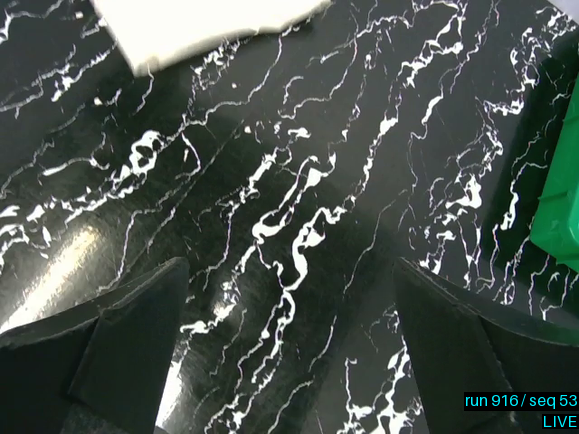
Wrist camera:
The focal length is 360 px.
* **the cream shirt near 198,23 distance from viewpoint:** 33.2 centimetres
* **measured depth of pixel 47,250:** 28.2 centimetres
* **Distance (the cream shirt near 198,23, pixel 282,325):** 29.2 centimetres
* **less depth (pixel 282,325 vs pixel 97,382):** pixel 97,382
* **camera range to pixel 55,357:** 6.7 centimetres
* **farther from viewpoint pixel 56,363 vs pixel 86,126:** pixel 86,126
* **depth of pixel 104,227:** 29.6 centimetres
